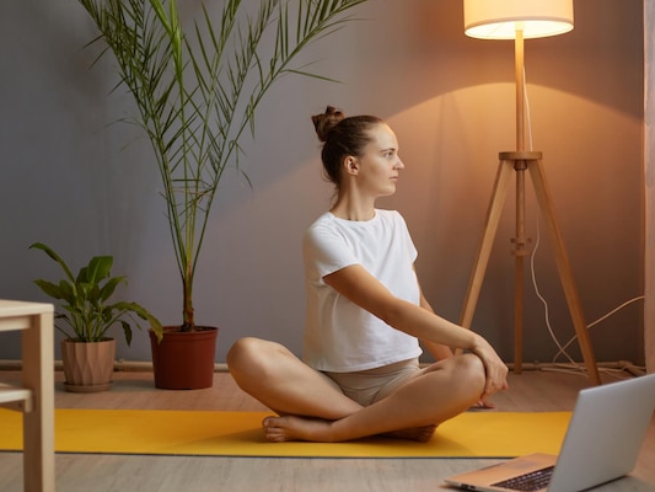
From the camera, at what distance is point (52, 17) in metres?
4.21

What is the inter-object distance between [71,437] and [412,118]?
6.22 feet

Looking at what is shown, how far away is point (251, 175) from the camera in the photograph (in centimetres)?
423

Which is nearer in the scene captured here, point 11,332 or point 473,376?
point 473,376

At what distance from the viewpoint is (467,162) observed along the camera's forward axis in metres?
4.21

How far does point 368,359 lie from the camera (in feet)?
9.51

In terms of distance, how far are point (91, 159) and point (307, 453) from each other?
1919 mm

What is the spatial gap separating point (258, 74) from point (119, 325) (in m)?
1.12

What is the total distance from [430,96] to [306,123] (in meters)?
0.49

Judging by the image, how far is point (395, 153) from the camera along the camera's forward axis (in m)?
3.04

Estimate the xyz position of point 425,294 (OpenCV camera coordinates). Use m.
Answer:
(0.38, 0.19, 4.24)

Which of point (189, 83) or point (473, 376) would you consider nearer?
point (473, 376)

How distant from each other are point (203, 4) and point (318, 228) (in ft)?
5.23

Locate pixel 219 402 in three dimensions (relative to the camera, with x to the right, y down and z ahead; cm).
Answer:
(-36, 52, 358)

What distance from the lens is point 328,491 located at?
8.00 feet

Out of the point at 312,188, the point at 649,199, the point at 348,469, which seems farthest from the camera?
the point at 312,188

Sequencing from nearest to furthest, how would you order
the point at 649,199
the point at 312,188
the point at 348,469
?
the point at 348,469
the point at 649,199
the point at 312,188

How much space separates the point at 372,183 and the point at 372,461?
766 millimetres

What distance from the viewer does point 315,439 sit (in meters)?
2.88

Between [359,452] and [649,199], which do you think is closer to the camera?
[359,452]

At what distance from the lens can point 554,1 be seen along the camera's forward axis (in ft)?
12.0

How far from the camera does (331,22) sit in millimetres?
4192

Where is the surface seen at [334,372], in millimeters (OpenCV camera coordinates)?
(20, 342, 2949)
